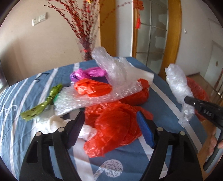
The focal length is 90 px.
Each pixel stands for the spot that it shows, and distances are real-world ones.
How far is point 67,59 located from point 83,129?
849 mm

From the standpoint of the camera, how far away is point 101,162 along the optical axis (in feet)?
0.366

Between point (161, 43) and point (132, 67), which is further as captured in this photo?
point (161, 43)

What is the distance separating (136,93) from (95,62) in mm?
325

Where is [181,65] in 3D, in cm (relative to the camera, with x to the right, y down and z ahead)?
(136.4, -49.7, 116.1)

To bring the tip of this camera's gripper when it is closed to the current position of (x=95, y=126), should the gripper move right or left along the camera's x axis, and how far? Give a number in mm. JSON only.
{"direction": "left", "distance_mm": 22}

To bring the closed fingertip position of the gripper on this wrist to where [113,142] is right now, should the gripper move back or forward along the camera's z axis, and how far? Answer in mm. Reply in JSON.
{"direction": "back", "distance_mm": 29}

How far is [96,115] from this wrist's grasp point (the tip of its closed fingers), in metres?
0.034

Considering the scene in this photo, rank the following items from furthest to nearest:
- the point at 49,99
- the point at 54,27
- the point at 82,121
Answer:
1. the point at 54,27
2. the point at 49,99
3. the point at 82,121

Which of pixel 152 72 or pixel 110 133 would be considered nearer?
pixel 110 133

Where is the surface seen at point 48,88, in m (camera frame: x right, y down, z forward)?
(-0.249, -0.009, 0.274)

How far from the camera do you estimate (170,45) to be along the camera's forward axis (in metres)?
1.149

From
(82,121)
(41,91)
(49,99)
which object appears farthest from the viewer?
(41,91)

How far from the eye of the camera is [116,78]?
0.233 meters

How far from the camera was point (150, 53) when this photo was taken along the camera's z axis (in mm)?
1335

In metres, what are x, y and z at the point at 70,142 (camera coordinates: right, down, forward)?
(-0.038, 0.048, 0.065)

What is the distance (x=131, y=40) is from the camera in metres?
0.818

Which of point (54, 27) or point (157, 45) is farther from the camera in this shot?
point (157, 45)

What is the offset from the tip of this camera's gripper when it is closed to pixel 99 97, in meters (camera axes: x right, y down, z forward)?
(-0.019, -0.024, 0.014)

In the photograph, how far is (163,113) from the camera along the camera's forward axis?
191mm

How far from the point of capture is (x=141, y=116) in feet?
0.315

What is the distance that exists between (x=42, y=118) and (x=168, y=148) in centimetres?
28.9

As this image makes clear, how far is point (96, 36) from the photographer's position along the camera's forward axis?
69.6cm

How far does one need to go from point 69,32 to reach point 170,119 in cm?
92.1

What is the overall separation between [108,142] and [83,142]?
76 mm

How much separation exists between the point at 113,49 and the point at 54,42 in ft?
2.018

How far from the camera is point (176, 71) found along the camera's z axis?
0.151 m
